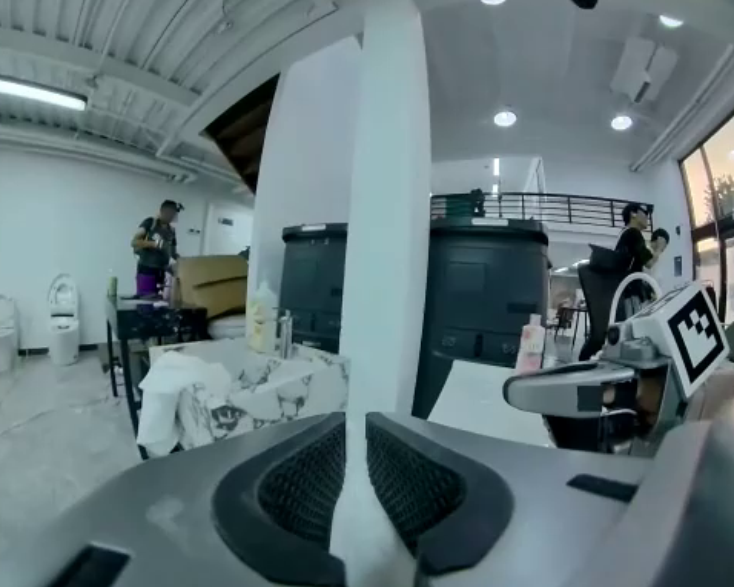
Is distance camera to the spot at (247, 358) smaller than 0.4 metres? no
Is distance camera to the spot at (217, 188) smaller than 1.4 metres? no
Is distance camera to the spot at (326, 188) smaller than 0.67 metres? no
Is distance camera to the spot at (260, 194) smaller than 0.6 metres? no
